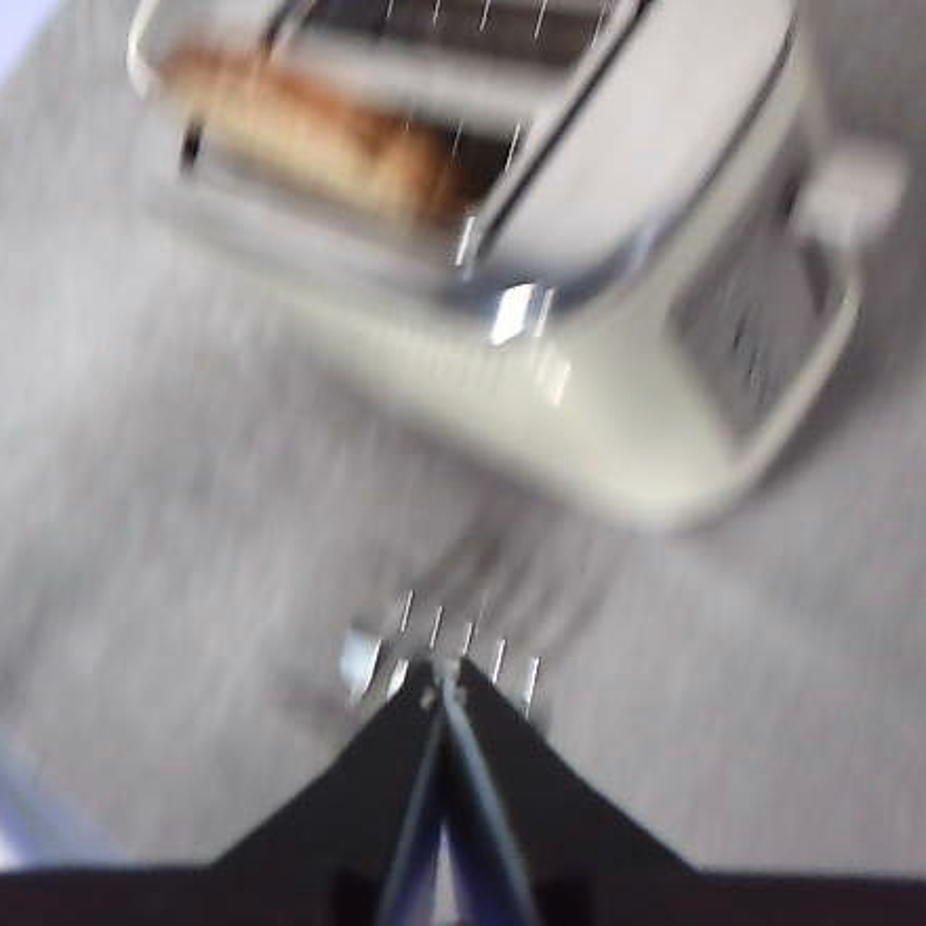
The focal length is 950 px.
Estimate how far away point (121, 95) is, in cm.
75.0
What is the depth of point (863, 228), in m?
0.278
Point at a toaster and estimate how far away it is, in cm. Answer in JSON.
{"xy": [628, 320], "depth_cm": 26.8}
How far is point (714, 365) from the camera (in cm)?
30.9
